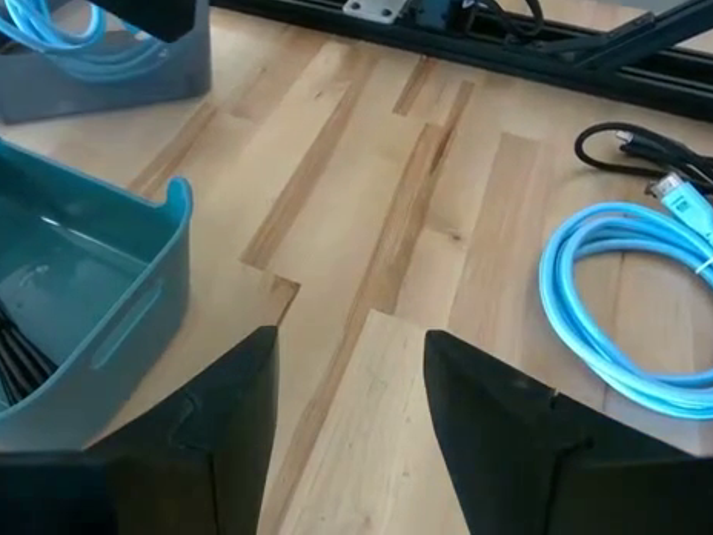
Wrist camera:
**Say how far the tool tip is from the teal bin located at (79, 249).
[A] 25.3 cm [B] 12.0 cm**
A

